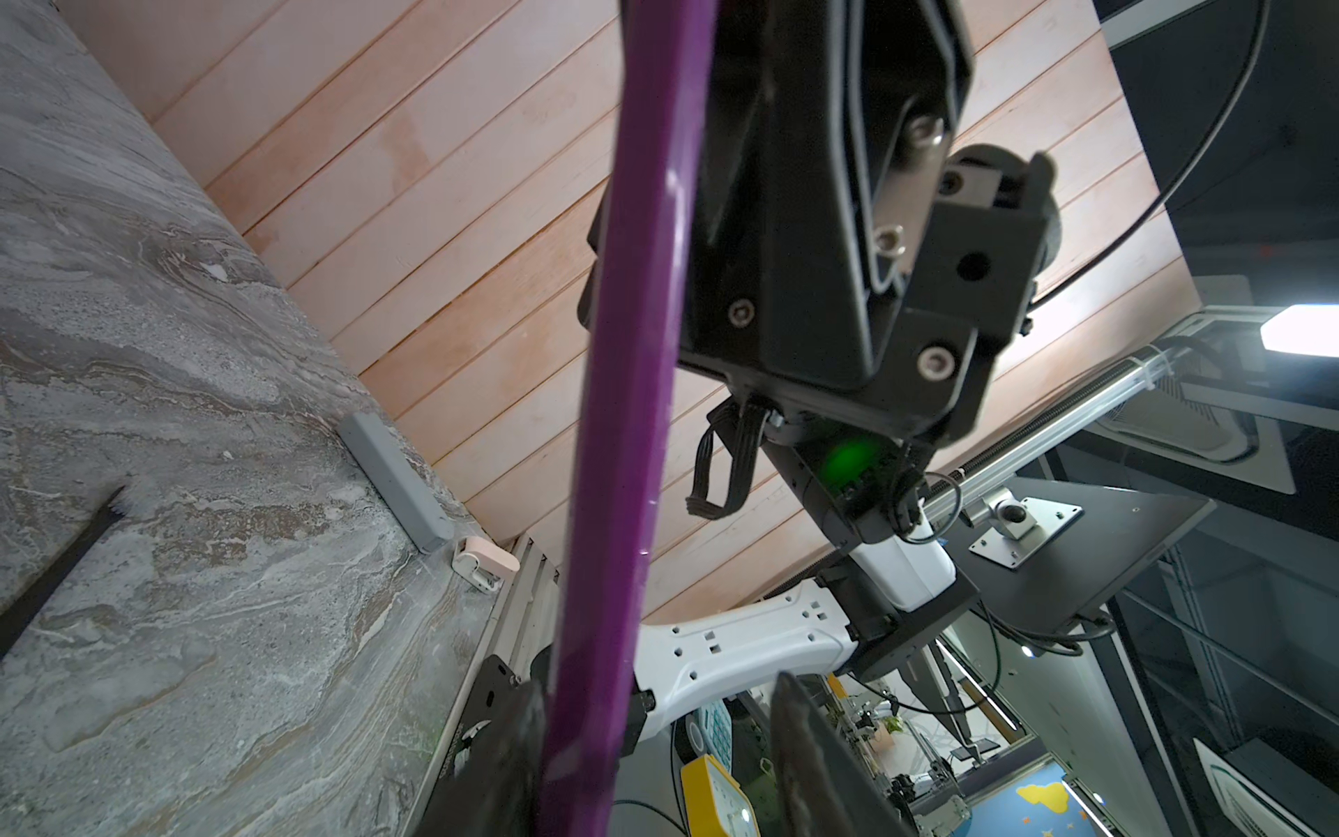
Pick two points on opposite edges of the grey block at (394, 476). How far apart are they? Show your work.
Physical size ≈ 14.1 cm
Opposite edges: (351, 414), (442, 545)
Size in pixels = √((442 − 351)² + (545 − 414)²) = 160 px
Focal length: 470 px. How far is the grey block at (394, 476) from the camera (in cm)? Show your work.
Depth = focal length × physical size ÷ size in pixels = 470 × 14.1 ÷ 160 = 41.4 cm
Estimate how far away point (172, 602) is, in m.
0.253
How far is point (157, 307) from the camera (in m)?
0.342
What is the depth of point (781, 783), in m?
0.083
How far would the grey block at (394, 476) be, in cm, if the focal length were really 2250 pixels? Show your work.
Depth = focal length × physical size ÷ size in pixels = 2250 × 14.1 ÷ 160 = 198.3 cm
